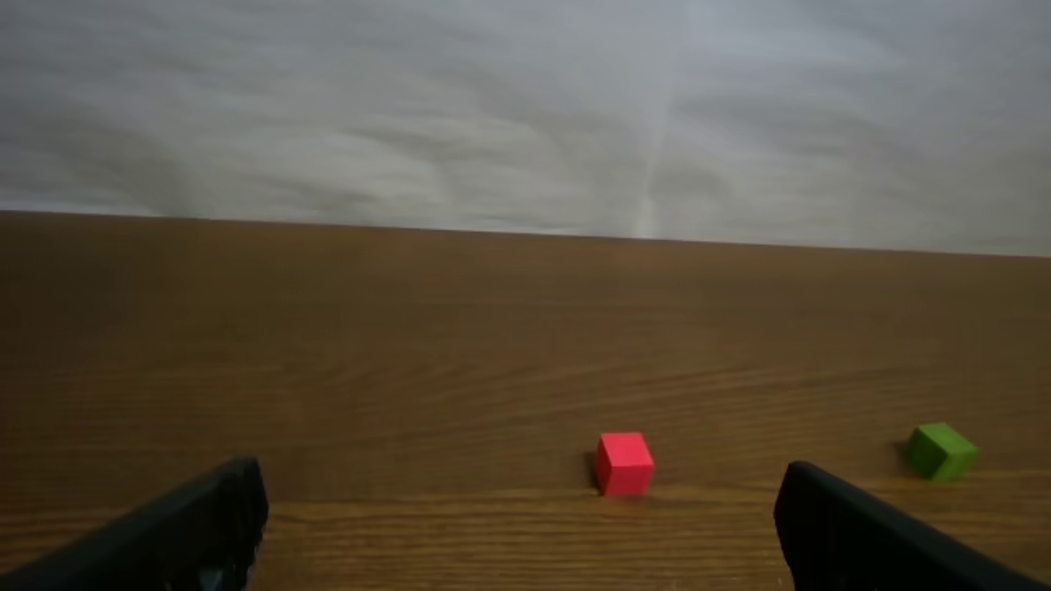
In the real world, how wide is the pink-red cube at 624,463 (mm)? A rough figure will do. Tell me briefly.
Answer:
35 mm or so.
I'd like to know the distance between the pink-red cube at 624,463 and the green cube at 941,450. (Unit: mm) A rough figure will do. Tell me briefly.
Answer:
Close to 224 mm.
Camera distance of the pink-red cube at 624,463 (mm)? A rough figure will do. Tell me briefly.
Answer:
That's 311 mm.
